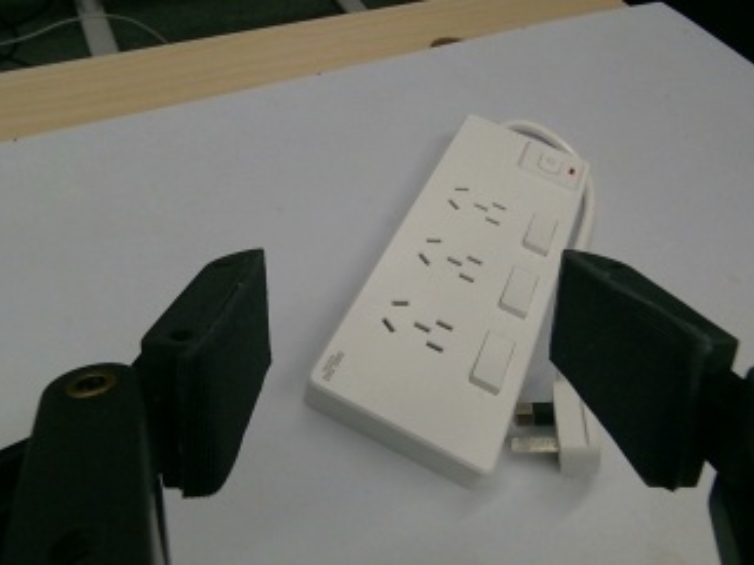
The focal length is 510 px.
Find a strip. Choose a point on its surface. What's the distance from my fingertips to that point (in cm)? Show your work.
Where the fingertips would meet: at (422, 292), depth ≈ 11.2 cm
Strip: at (467, 293), depth ≈ 25.2 cm
Ahead = object depth - fingertip depth = 25.2 - 11.2 = 14.0 cm
Right of the fingertips ≈ 3.5 cm
Down from the fingertips ≈ 0.3 cm
Distance = √(ahead² + right² + down²) = √(14.0² + 3.5² + 0.3²) = 14.4 cm
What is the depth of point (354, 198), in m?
0.310
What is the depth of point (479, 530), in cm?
21.5
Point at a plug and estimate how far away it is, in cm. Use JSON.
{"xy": [554, 443], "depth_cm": 22.8}
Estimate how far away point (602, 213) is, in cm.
33.0
